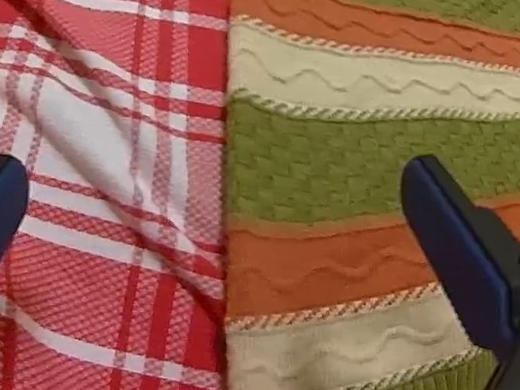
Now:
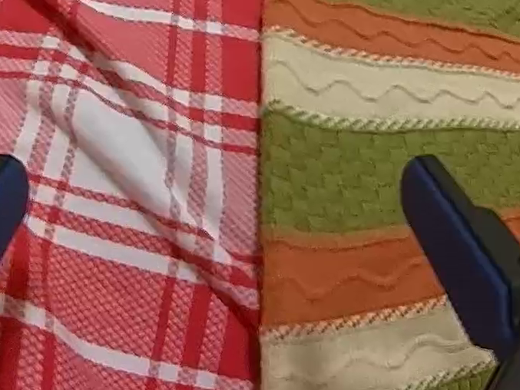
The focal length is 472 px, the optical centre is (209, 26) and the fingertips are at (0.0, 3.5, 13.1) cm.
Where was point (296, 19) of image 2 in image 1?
[263, 9]
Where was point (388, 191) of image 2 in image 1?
[359, 182]
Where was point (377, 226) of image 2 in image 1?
[346, 216]
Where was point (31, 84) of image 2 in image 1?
out of view
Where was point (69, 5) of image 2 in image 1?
out of view
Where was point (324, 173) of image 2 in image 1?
[291, 163]
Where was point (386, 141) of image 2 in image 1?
[355, 130]
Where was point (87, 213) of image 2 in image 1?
[52, 202]
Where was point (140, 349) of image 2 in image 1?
[105, 340]
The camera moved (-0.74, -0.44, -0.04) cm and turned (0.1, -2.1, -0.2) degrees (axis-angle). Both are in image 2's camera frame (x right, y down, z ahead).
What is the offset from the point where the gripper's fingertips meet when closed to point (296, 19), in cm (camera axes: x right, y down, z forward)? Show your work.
In image 1: (263, 9)
Lens distortion: too large to triangulate
Depth ≈ 22.8 cm
Right of the camera = (x - centre x) · depth / focal length = (296 - 209) · 22.8 / 472 = 4.2 cm
Down from the camera = (y - centre y) · depth / focal length = (19 - 26) · 22.8 / 472 = -0.3 cm
From the fingertips = (right, down, depth) - fingertips = (4.2, -0.3, 22.8) - (0.0, 3.5, 13.1) = (4.2, -3.8, 9.7) cm
Is that point where the fingertips would close? no
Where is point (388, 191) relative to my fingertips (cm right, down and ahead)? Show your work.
In image 1: (359, 182)
Lens distortion: too large to triangulate
Depth ≈ 18.3 cm
Right of the camera ≈ 7.7 cm
Down from the camera ≈ 7.1 cm
From the fingertips = (right, down, depth) - fingertips = (7.7, 7.1, 18.3) - (0.0, 3.5, 13.1) = (7.7, 3.6, 5.2) cm
Is that point where the fingertips would close? no
